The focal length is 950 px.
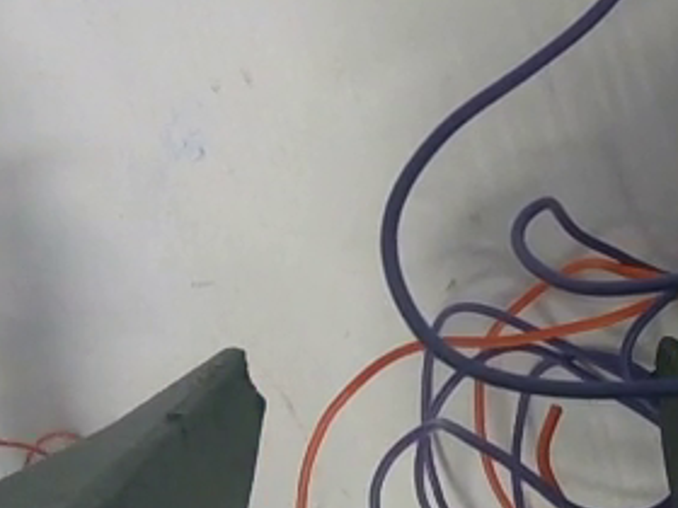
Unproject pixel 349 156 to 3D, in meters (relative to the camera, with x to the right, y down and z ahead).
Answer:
(0.003, -0.020, 0.196)

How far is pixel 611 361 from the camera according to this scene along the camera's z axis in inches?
6.37

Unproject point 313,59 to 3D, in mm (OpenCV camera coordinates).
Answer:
(-5, -40, 195)

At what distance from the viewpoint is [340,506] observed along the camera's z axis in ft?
0.772

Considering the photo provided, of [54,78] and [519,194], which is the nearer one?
[519,194]

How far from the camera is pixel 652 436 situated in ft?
0.531

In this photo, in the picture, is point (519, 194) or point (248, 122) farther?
point (248, 122)

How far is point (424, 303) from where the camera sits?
19.3 cm

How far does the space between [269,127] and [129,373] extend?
0.371 ft

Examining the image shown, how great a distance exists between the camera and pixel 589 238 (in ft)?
0.522

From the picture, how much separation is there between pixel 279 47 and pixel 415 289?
5.8 cm

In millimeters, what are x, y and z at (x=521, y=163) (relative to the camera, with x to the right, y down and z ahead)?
(32, -16, 165)

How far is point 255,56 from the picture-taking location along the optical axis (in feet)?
0.680

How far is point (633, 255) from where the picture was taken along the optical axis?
15.4cm

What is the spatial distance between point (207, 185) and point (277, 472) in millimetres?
77

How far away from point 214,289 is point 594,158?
4.74 inches

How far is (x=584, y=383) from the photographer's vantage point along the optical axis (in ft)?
0.535

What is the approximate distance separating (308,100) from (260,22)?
0.066ft

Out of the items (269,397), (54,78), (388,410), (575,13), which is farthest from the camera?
(54,78)

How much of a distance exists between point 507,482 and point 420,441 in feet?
0.079

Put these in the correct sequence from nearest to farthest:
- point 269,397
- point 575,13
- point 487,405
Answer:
point 575,13 < point 487,405 < point 269,397

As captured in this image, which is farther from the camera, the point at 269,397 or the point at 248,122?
the point at 269,397

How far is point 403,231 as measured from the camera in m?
0.192
